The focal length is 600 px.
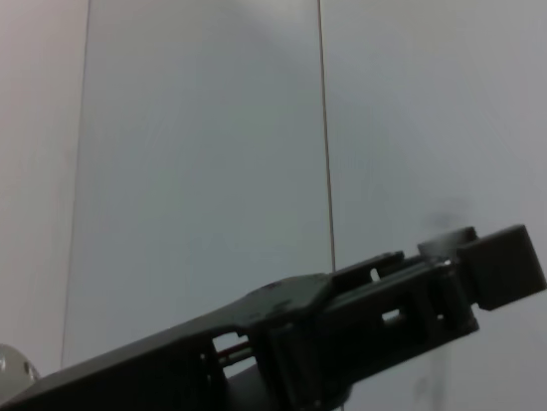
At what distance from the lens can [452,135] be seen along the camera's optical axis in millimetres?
522

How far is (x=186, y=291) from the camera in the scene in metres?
0.650

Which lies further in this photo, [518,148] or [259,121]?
[259,121]

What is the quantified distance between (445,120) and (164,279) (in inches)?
13.56

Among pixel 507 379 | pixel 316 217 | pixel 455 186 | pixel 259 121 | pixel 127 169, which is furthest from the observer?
pixel 127 169

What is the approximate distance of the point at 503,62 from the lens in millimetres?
513

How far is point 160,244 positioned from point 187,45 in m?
0.250

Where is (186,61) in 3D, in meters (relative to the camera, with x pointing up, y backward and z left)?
(0.177, -0.744, 0.106)

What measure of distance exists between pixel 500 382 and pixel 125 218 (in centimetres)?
46.6

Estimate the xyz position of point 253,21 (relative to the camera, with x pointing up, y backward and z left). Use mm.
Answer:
(210, -696, 23)

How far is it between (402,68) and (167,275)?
1.090ft

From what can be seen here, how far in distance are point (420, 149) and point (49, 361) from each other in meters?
0.502

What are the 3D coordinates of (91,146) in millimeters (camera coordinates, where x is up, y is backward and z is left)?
(78, -810, 244)

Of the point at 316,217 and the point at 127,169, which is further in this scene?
the point at 127,169

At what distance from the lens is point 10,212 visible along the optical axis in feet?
2.361

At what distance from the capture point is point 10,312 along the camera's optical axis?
69.7 centimetres

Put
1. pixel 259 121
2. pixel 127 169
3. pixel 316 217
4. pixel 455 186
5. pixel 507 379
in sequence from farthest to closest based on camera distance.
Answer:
pixel 127 169 > pixel 259 121 > pixel 316 217 > pixel 455 186 > pixel 507 379

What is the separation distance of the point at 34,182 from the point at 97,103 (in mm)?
142

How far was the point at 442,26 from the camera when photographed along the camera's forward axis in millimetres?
555

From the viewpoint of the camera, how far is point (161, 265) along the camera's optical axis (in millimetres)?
681

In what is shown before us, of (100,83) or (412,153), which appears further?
(100,83)

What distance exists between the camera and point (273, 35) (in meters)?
0.673

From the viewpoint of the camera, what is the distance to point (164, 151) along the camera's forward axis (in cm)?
72.5
